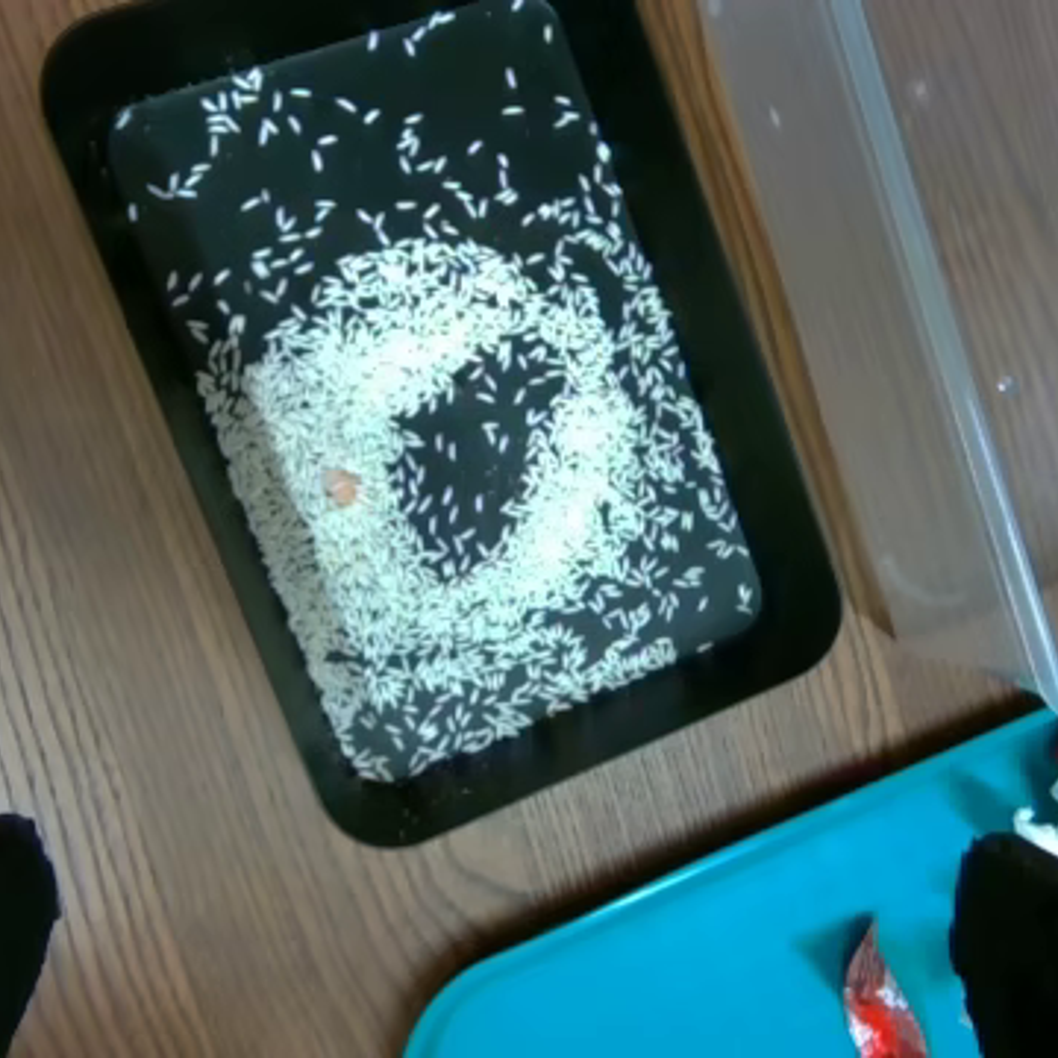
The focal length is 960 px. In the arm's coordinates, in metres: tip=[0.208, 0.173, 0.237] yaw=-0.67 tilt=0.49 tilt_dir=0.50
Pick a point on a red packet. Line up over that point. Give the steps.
Red packet: at (865, 988)
Spot straight below the gripper: (357, 622)
Error right in the image ≈ 0.192 m
Error up in the image ≈ -0.140 m
Image right, in the arm's axes = (cos(yaw), sin(yaw)) = (cos(-0.67), sin(-0.67)) = (0.784, -0.621)
Image up, in the arm's axes = (-sin(yaw), cos(yaw)) = (0.621, 0.784)
Move = error right × image right + error up × image up = 0.192 × (0.784, -0.621) + (-0.140) × (0.621, 0.784) = (0.064, -0.229) m
Goal = tip + move = (0.208, 0.173) + (0.064, -0.229) = (0.272, -0.056) m
Distance to move = √(0.064² + (-0.229)²) = 0.238 m
Lined up before moving (within 0.02 m)? 0.238 ≥ 0.02, so no
